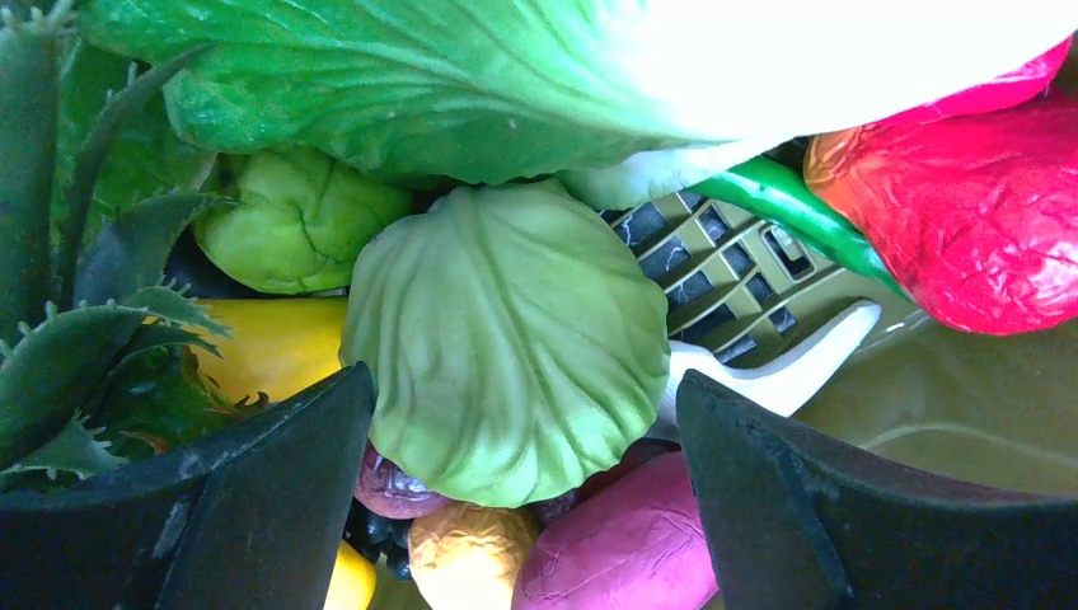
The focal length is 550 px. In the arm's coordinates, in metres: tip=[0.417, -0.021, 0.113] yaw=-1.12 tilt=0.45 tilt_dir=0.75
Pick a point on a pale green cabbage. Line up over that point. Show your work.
Pale green cabbage: at (509, 343)
Spot straight below the gripper: (521, 379)
Error right in the image ≈ -0.002 m
Error up in the image ≈ 0.015 m
Image right, in the arm's axes = (cos(yaw), sin(yaw)) = (cos(-1.12), sin(-1.12)) = (0.436, -0.900)
Image up, in the arm's axes = (-sin(yaw), cos(yaw)) = (0.900, 0.436)
Move = error right × image right + error up × image up = -0.002 × (0.436, -0.900) + 0.015 × (0.900, 0.436) = (0.013, 0.008) m
New position = tip + move = (0.417, -0.021) + (0.013, 0.008) = (0.430, -0.013) m
Length of the move = √(0.013² + 0.008²) = 0.015 m
Lined up to begin with (within 0.02 m)? 0.015 < 0.02, so yes
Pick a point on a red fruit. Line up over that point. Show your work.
Red fruit: at (979, 216)
Spot straight below the gripper: (521, 379)
Error right in the image ≈ 0.106 m
Error up in the image ≈ 0.047 m
Image right, in the arm's axes = (cos(yaw), sin(yaw)) = (cos(-1.12), sin(-1.12)) = (0.436, -0.900)
Image up, in the arm's axes = (-sin(yaw), cos(yaw)) = (0.900, 0.436)
Move = error right × image right + error up × image up = 0.106 × (0.436, -0.900) + 0.047 × (0.900, 0.436) = (0.089, -0.075) m
New position = tip + move = (0.417, -0.021) + (0.089, -0.075) = (0.506, -0.096) m
Length of the move = √(0.089² + (-0.075)²) = 0.116 m
Lined up to begin with (within 0.02 m)? 0.116 ≥ 0.02, so no
